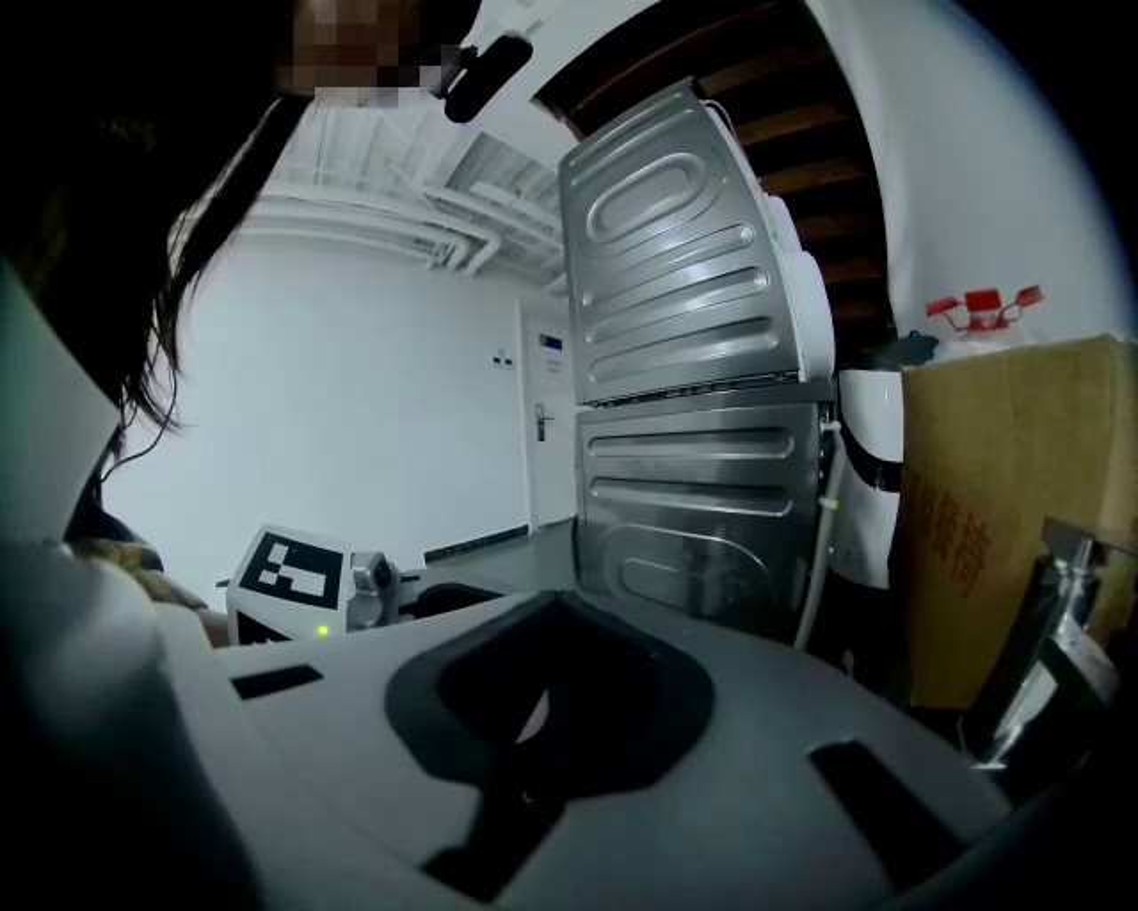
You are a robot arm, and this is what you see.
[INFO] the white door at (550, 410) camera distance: 92.3 inches
